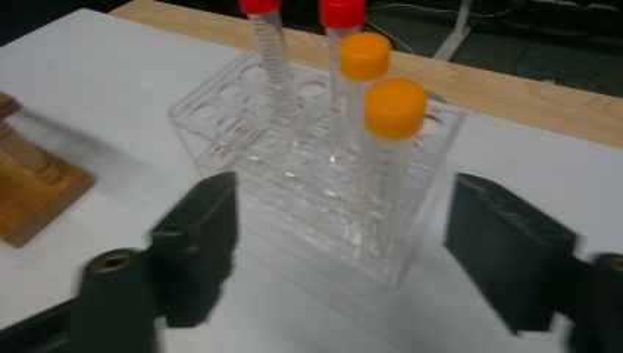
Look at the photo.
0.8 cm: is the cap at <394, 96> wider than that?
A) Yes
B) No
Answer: A
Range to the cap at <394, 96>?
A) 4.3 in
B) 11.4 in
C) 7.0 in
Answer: A
